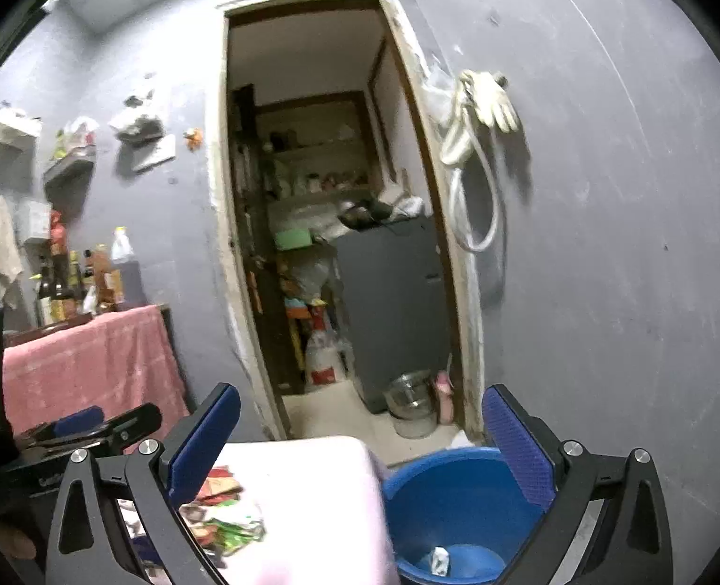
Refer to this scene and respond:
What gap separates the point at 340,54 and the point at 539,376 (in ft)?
6.841

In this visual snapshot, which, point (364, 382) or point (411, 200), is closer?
point (364, 382)

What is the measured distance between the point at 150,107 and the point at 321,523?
1168 mm

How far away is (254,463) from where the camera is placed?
1.214 ft

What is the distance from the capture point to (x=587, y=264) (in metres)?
0.499

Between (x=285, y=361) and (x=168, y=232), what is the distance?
1.094m

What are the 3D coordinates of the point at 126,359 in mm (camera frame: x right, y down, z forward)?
(-530, 147, 484)

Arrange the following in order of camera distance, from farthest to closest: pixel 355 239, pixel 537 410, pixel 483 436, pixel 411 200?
pixel 411 200 → pixel 355 239 → pixel 483 436 → pixel 537 410

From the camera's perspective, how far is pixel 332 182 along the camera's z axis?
2.072m

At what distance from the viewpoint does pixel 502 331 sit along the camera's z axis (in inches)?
35.95

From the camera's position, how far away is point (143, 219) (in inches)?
28.25

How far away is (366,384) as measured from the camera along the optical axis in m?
1.272

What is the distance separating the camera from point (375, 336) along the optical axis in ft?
4.112

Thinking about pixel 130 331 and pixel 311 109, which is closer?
pixel 130 331

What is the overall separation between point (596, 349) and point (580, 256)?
21.8 centimetres

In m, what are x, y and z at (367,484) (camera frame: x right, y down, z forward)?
(0.010, 0.240, 0.305)

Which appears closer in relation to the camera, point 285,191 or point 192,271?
point 192,271

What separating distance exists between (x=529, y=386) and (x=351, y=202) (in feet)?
5.690

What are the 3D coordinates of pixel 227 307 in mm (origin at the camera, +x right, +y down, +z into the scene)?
(-395, 42, 798)

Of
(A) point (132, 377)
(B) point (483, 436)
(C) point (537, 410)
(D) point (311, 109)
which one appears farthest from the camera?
(D) point (311, 109)

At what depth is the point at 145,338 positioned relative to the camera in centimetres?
58.4

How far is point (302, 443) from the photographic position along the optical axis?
418mm

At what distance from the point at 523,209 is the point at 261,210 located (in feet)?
4.559
